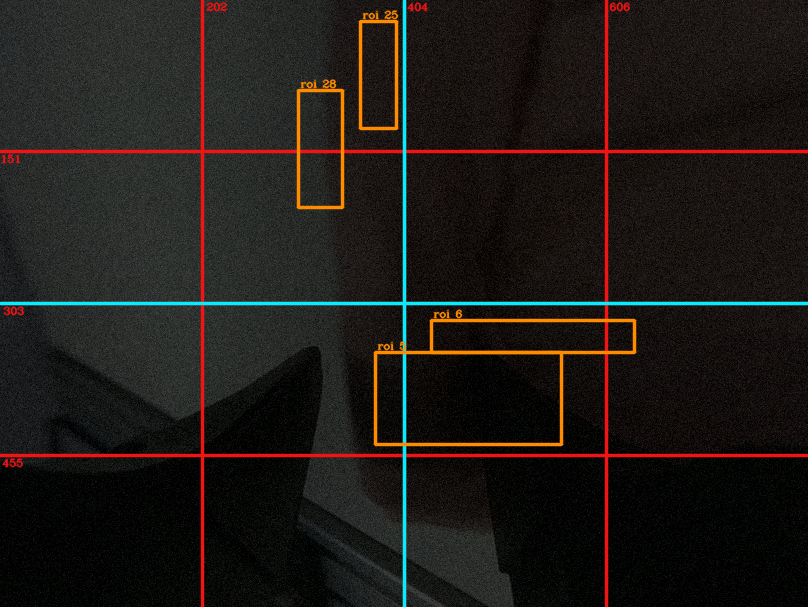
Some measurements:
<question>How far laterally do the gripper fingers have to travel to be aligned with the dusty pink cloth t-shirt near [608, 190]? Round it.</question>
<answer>Right: 5 cm.</answer>
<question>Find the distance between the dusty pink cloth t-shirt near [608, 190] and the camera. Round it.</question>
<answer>11 cm.</answer>
